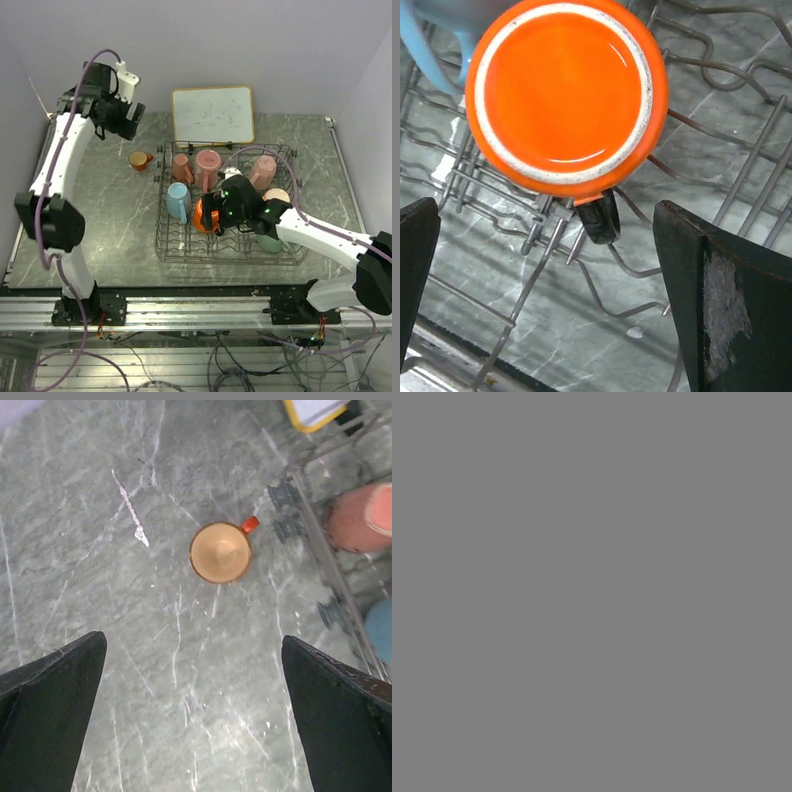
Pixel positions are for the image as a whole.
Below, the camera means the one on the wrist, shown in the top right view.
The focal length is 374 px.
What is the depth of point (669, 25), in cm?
22.0
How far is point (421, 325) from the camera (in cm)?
29.7
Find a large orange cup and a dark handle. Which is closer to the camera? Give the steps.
Large orange cup: pixel (565, 92), depth ≈ 14.8 cm
Dark handle: pixel (600, 219), depth ≈ 16.9 cm
Compare the depths: 14.8 < 16.9
Closer to the camera: large orange cup
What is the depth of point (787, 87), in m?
0.210
